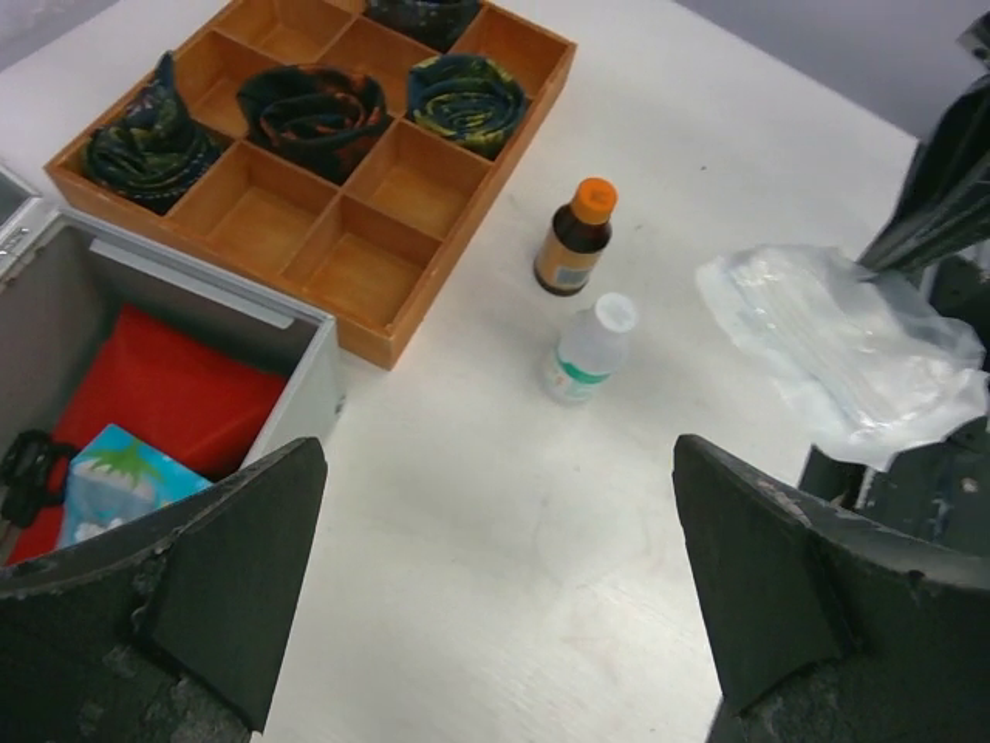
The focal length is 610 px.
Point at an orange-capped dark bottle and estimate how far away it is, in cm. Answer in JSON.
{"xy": [579, 236], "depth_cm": 42.0}
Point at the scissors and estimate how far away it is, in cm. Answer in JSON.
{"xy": [33, 457], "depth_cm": 32.9}
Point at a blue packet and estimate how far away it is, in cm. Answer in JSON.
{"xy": [121, 479], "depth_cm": 29.3}
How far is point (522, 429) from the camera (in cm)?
43.0
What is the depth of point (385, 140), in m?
0.458
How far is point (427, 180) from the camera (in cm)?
50.3
